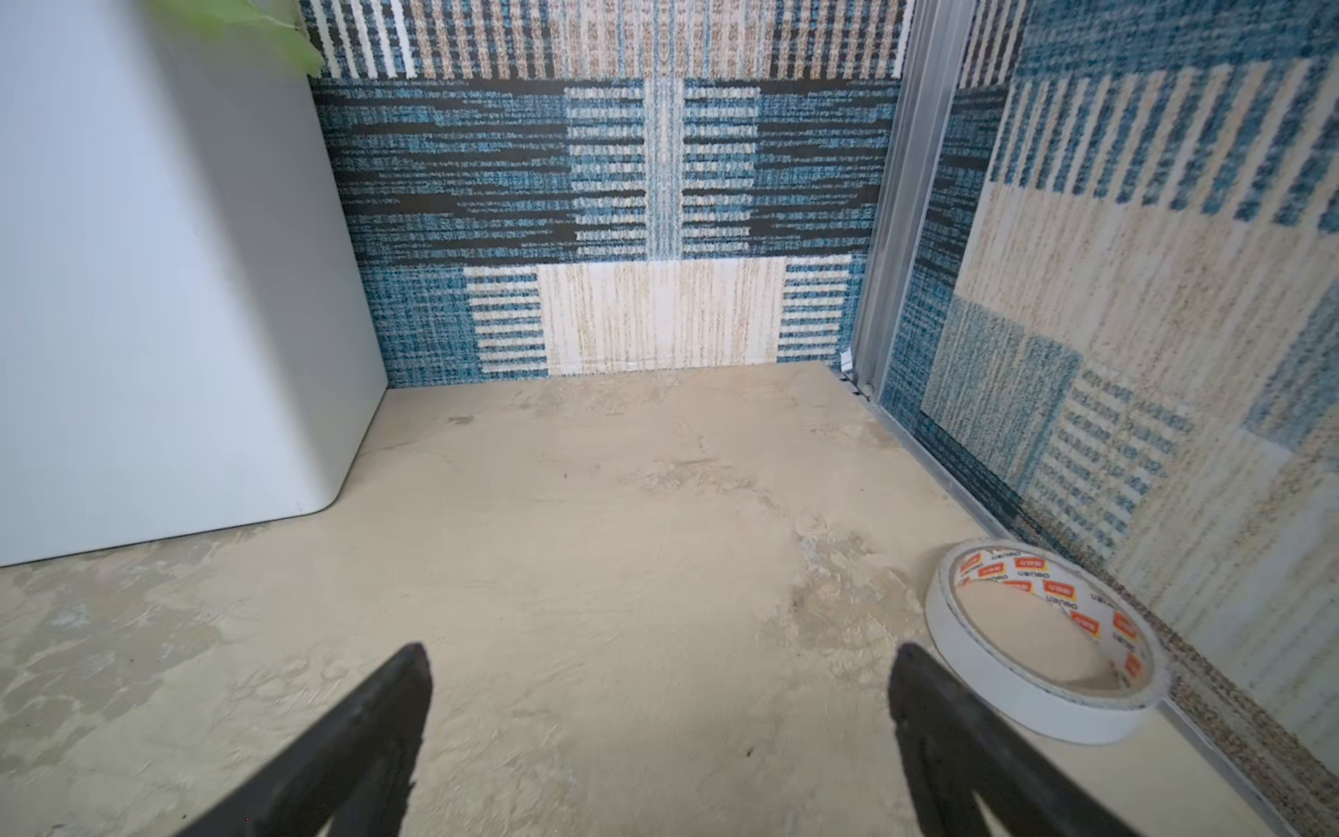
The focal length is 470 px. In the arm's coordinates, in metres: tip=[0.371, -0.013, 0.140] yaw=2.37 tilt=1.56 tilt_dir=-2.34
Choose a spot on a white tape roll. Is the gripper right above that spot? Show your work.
White tape roll: at (1044, 653)
Where the gripper would land: below the image
Gap right in the image ≈ 0.189 m
Gap up in the image ≈ 0.093 m
Image right, in the arm's axes = (cos(yaw), sin(yaw)) = (cos(2.37), sin(2.37)) = (-0.717, 0.697)
Image up, in the arm's axes = (-sin(yaw), cos(yaw)) = (-0.697, -0.717)
Move = gap right · image right + gap up · image up = 0.189 · (-0.717, 0.697) + 0.093 · (-0.697, -0.717) = (-0.200, 0.065) m
Goal = tip + move = (0.371, -0.013) + (-0.200, 0.065) = (0.171, 0.052) m
Distance to move = √((-0.200)² + 0.065²) = 0.210 m
Lined up (within 0.02 m)? 0.210 ≥ 0.02, so no
